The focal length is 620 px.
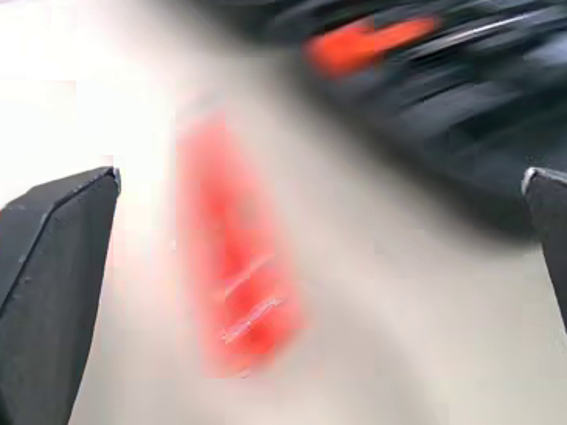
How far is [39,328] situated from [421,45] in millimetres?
208

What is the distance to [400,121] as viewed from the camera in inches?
8.12

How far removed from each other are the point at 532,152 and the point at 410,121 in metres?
0.045

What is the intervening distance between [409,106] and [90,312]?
0.151 meters

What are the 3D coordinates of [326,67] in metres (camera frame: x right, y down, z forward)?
(0.017, -0.056, 0.234)

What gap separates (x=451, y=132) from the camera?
20.5 cm

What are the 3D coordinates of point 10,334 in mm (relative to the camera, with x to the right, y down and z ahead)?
(-28, 13, 64)

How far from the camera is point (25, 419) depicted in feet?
0.224

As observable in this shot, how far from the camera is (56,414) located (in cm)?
7.7

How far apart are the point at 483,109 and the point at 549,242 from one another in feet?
0.432

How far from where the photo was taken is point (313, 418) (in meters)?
0.155

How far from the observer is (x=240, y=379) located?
0.160 metres

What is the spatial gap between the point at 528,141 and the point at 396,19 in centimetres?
7.8

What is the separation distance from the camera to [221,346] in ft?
0.534

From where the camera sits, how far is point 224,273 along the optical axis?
0.178 meters

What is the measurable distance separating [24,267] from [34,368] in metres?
0.012

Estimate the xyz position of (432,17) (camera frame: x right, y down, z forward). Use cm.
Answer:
(6.4, -8.4, 25.7)

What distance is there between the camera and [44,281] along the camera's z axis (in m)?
0.072
